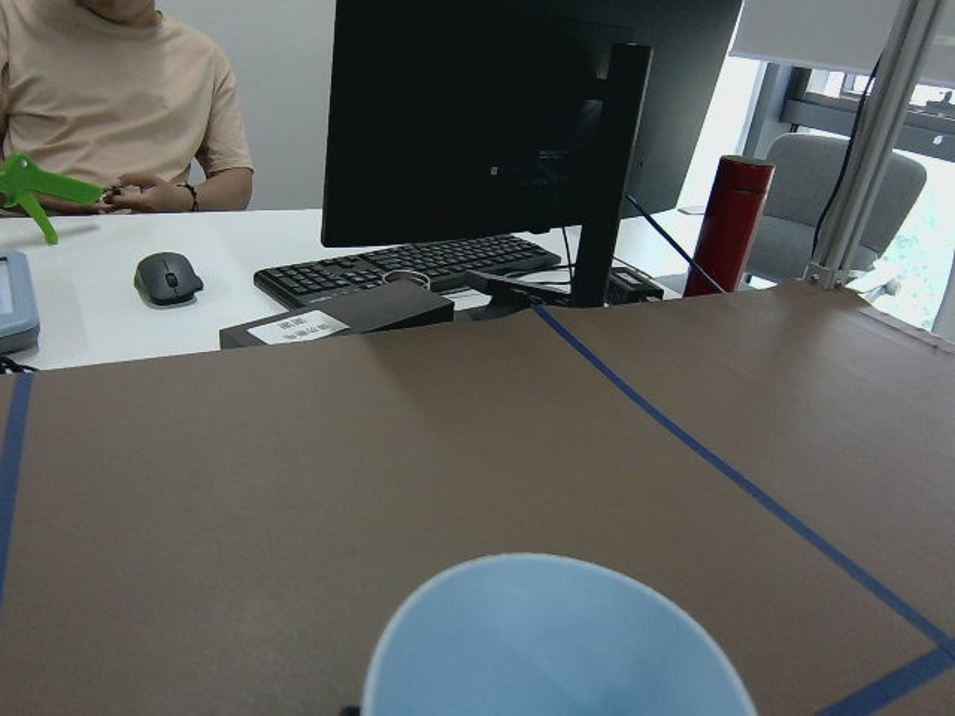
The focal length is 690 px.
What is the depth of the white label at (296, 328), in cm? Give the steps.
Physical size ≈ 6.1 cm
Endpoints: (260, 338), (336, 319)
Size in the image = √((336 - 260)² + (338 - 319)²) = 78 px
Depth = focal length × physical size / size in the image = 690 × 6.1 / 78 = 54.0 cm
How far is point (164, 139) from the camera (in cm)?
123.0
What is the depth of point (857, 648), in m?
0.28
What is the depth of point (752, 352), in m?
0.58
